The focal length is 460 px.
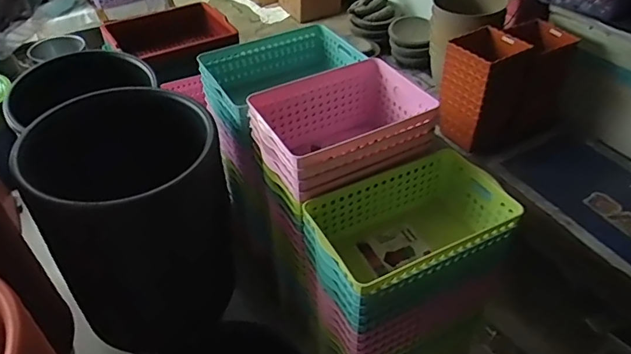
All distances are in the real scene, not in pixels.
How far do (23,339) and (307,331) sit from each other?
0.530 meters

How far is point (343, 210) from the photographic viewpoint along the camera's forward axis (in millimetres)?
714

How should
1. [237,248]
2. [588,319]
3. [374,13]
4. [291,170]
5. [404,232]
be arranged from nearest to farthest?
1. [291,170]
2. [404,232]
3. [237,248]
4. [588,319]
5. [374,13]

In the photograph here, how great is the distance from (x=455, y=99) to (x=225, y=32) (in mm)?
779

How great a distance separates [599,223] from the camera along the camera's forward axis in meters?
1.291

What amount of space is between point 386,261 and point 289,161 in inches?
8.77

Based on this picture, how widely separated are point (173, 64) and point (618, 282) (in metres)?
1.611

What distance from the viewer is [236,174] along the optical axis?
2.986ft

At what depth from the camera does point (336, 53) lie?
960mm

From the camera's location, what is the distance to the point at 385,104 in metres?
0.831

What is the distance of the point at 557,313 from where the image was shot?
149.5 centimetres

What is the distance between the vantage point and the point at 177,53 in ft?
5.376

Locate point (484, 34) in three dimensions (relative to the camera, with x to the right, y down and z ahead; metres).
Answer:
(0.505, -0.430, 1.390)

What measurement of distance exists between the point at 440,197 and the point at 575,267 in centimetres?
86.5

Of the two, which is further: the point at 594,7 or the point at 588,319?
the point at 588,319

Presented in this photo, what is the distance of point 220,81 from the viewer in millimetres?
926

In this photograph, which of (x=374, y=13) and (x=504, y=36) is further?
(x=374, y=13)

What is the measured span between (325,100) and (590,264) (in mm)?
1068

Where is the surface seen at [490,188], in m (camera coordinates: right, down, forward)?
(0.263, 0.017, 0.702)

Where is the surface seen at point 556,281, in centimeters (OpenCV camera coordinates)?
(74.5, 32.2, 145.8)

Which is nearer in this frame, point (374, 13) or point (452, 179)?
point (452, 179)

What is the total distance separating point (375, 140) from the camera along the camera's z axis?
0.678 metres

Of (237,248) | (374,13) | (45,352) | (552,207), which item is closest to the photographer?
(45,352)
